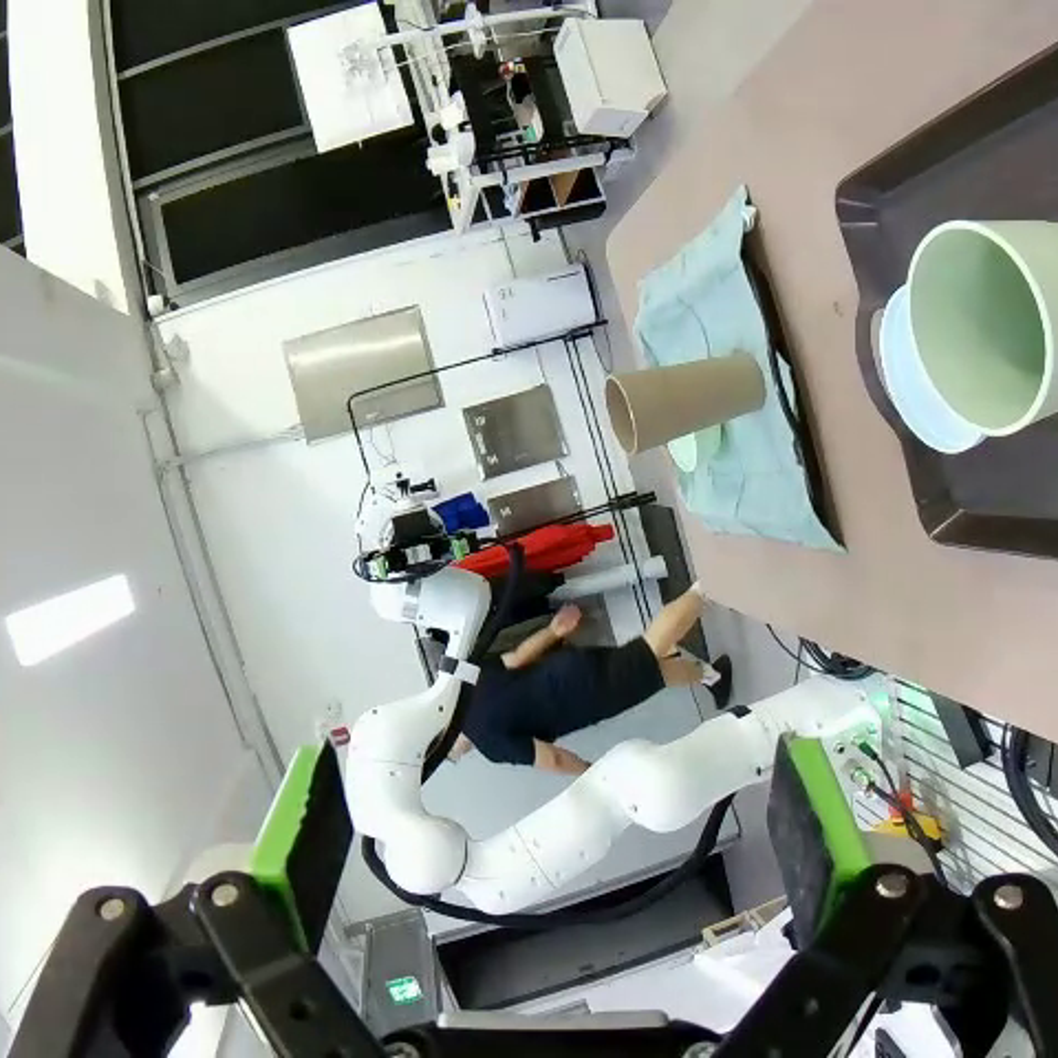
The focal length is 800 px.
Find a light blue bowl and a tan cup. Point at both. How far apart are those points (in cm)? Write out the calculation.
Light blue bowl: pixel (904, 395), depth ~ 50.3 cm
Tan cup: pixel (660, 406), depth ~ 79.0 cm
Gap in the image plane ~ 13.5 cm
Depth gap = 79.0 - 50.3 = 28.7 cm
Straight-line distance = sqrt(gap in the image plane**2 + depth gap**2) = sqrt(13.5**2 + 28.7**2) = 31.7 cm
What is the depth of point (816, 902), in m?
0.104
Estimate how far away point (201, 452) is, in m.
4.121
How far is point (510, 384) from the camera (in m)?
4.293
